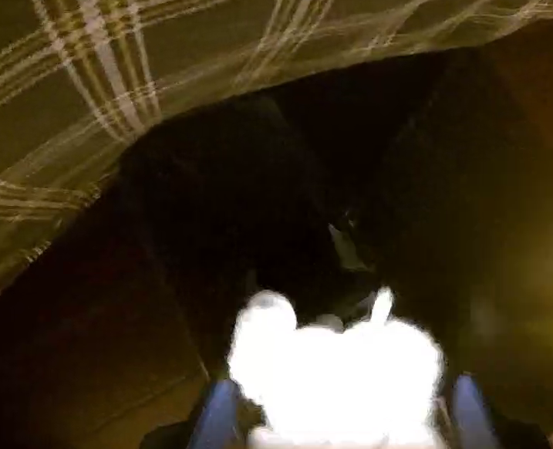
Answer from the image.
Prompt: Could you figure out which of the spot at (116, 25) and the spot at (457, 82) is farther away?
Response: The spot at (457, 82) is the more distant one.

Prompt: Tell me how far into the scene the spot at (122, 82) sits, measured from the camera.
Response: Depth: 90 millimeters.

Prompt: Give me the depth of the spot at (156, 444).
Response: The spot at (156, 444) sits about 88 millimeters away.

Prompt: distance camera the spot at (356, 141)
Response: It's about 210 millimeters away.

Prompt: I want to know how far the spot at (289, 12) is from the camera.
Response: Approximately 94 millimeters.

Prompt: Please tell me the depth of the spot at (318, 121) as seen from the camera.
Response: Close to 208 millimeters.

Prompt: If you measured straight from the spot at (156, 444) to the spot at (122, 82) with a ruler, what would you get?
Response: About 73 millimeters.

